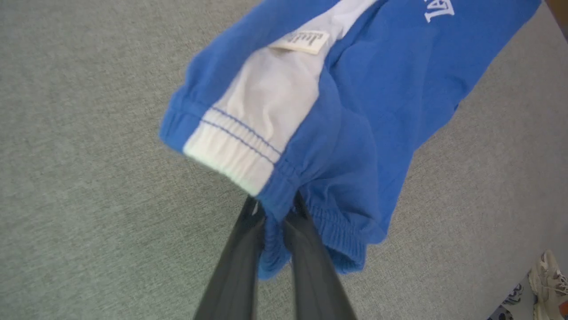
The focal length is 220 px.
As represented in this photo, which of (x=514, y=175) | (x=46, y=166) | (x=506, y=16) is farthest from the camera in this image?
(x=514, y=175)

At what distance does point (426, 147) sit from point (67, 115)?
26.7 cm

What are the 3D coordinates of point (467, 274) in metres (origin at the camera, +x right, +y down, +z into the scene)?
(0.175, 0.115, 0.197)

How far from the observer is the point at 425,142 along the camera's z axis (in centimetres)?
18.9

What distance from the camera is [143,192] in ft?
0.439

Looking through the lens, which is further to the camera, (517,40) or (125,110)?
(517,40)

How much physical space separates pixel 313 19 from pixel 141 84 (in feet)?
0.422

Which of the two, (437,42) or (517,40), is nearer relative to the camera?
(437,42)

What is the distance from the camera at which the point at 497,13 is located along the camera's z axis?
173 mm

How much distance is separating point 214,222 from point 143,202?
45 millimetres

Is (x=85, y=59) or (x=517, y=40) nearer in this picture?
(x=85, y=59)

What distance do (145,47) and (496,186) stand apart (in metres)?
0.336

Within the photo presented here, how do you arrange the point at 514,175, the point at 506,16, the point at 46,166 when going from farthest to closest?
the point at 514,175, the point at 506,16, the point at 46,166

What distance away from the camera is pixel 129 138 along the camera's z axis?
0.136 m

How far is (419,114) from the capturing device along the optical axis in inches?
6.65

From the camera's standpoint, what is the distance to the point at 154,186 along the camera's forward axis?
136mm

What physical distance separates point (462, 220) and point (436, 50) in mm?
155

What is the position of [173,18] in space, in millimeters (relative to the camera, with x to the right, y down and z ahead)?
(-82, -101, 160)

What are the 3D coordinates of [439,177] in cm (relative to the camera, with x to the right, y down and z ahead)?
(13.8, 2.2, 18.9)

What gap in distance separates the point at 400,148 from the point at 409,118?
2.4 cm

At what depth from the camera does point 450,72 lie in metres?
0.187

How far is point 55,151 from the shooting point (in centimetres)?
12.3

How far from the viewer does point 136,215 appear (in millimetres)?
130
